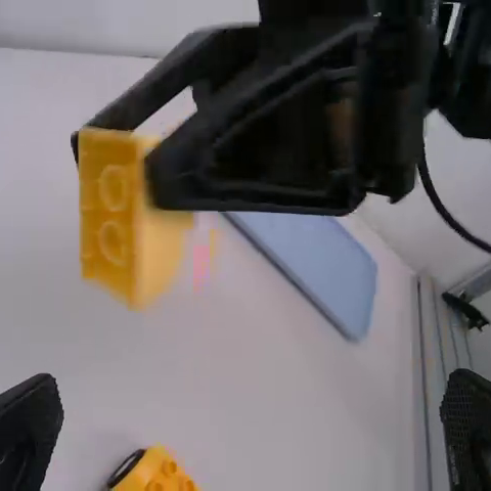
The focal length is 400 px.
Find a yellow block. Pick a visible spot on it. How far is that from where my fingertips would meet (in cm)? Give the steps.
Where the fingertips would meet: pixel (253, 394), depth ≈ 9.5 cm
Yellow block: pixel (132, 239), depth ≈ 9.7 cm
Forward = object depth − fingertip depth = 9.7 − 9.5 = 0.2 cm
Right of the fingertips ≈ -2.9 cm
Down from the fingertips ≈ -3.7 cm
Total distance = √(forward² + right² + down²) = √(0.2² + (-2.9)² + (-3.7)²) = 4.7 cm
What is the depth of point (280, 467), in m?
0.333
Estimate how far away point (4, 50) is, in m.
0.446
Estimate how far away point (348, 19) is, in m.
0.121
